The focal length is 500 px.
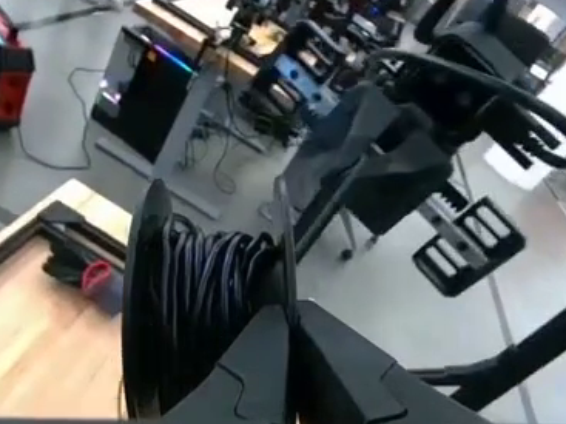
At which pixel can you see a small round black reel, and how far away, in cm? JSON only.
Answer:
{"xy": [202, 289], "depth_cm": 11.3}

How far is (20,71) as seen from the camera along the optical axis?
1990mm

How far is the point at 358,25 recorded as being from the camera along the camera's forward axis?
328.8cm

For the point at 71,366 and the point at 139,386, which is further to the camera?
the point at 71,366

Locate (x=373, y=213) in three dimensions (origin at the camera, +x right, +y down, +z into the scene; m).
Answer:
(0.047, 0.001, 0.270)

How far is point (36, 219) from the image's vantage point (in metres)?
0.802

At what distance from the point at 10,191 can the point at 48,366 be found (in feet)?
4.872

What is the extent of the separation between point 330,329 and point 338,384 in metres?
0.019

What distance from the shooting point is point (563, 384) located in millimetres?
3064

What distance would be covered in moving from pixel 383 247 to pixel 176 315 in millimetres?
3200

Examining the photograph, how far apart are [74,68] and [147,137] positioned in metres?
0.800

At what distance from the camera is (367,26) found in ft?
11.055

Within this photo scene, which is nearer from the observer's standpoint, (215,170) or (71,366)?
(71,366)

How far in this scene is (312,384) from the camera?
82mm

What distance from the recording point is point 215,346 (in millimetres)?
110

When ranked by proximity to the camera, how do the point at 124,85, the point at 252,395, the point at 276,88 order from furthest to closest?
the point at 124,85 → the point at 276,88 → the point at 252,395

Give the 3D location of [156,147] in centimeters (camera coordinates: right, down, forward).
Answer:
(-64.0, -32.4, 248.4)

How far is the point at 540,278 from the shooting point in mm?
4158
